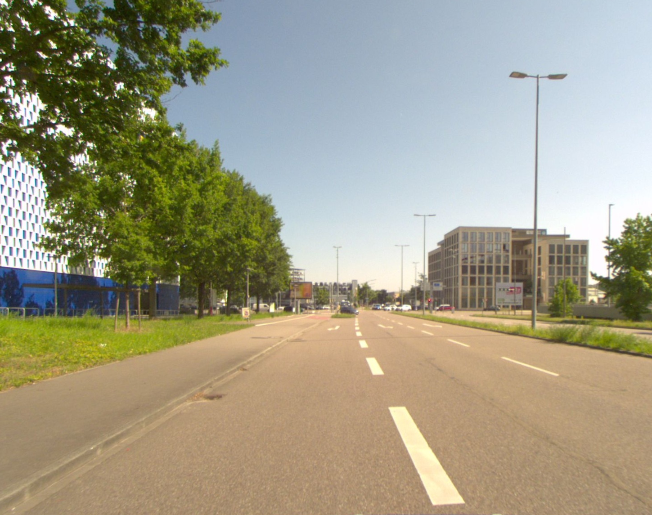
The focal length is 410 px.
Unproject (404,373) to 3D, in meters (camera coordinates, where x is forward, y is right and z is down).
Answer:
(9.52, 1.93, 2.84)

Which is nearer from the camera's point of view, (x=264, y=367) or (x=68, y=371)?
(x=68, y=371)

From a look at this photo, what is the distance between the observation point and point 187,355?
42.7ft

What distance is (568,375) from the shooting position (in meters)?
8.47

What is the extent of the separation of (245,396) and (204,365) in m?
3.62

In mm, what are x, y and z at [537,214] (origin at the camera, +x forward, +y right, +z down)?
(18618, 9896, -1923)

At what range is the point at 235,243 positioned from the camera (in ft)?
105

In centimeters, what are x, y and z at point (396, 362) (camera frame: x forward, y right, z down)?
(1138, 208, 304)

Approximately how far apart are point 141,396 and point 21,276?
3446cm

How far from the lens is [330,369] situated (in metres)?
10.5

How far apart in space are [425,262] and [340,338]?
2997cm

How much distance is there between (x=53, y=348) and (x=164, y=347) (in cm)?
294

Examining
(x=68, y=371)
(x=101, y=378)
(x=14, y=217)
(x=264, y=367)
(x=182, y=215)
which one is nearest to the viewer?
(x=101, y=378)

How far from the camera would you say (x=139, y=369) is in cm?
1037

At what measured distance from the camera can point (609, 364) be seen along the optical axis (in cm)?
958

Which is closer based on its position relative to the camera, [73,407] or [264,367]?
[73,407]

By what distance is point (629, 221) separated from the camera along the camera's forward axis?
37.8 meters

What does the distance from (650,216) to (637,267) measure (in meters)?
4.90

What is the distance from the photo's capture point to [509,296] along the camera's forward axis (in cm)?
7419

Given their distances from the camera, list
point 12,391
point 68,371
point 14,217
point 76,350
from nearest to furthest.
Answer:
point 12,391 → point 68,371 → point 76,350 → point 14,217

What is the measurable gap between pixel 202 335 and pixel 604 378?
15.5 m

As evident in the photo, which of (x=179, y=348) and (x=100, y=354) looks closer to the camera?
(x=100, y=354)

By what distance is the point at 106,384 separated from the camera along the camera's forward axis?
27.9ft
